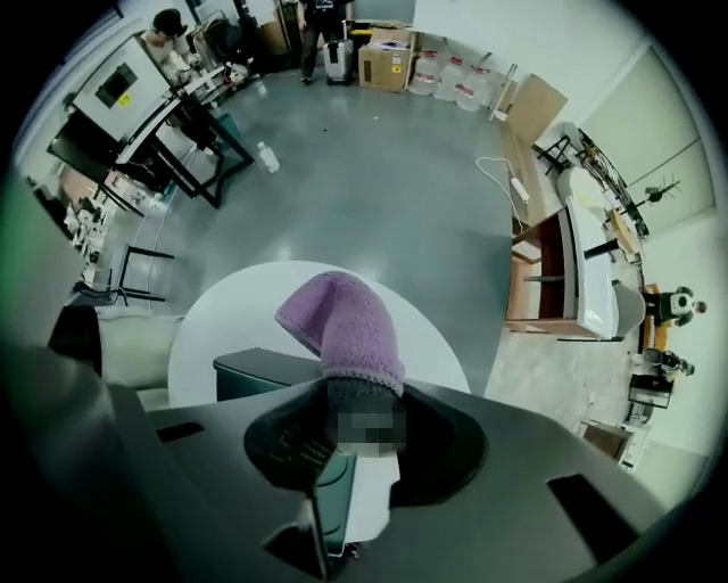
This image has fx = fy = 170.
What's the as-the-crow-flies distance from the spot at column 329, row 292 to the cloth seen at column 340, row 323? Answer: 2.7 centimetres
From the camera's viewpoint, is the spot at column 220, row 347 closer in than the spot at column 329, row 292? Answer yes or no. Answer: No
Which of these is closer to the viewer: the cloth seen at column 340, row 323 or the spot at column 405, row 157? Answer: The cloth seen at column 340, row 323
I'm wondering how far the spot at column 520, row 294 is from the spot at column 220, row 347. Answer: 158.0 centimetres
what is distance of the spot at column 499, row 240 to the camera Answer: 91.2 centimetres
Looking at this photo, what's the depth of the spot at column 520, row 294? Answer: 102.6 centimetres
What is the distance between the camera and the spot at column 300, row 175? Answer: 99.4 centimetres
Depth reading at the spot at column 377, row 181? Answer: 97.7 centimetres
